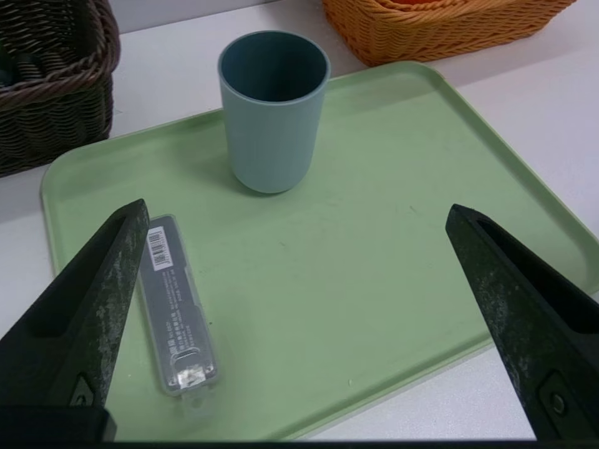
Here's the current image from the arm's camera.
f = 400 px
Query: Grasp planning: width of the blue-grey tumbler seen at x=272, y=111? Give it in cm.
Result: approximately 6.4 cm
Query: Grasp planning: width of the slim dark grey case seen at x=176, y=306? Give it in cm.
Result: approximately 3.5 cm
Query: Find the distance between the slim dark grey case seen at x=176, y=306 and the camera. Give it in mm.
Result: approximately 264 mm
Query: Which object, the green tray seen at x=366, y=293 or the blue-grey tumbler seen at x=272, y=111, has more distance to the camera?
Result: the green tray
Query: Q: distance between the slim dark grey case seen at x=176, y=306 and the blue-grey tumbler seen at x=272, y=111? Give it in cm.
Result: approximately 13.8 cm
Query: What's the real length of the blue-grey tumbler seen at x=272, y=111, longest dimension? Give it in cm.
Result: approximately 11.4 cm
